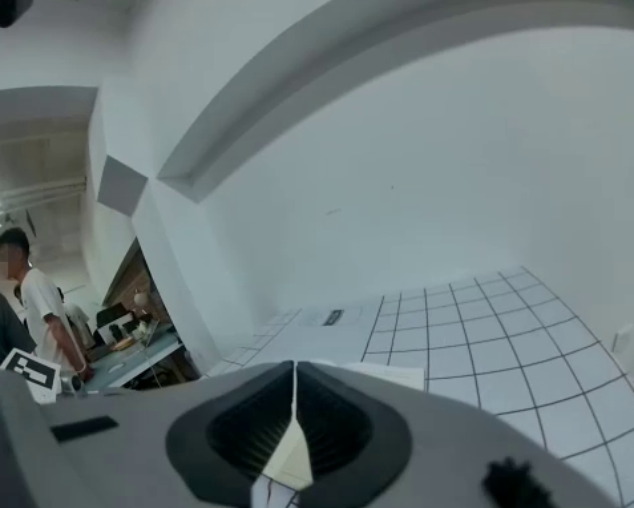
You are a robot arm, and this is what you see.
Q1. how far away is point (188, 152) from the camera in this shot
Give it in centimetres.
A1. 62.4cm

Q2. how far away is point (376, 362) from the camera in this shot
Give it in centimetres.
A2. 32.7cm

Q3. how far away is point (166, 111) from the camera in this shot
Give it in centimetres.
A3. 54.0cm

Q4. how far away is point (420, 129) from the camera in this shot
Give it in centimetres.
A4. 42.4cm

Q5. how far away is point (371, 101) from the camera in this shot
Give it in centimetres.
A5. 44.6cm

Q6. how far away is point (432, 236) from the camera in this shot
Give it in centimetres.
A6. 48.5cm

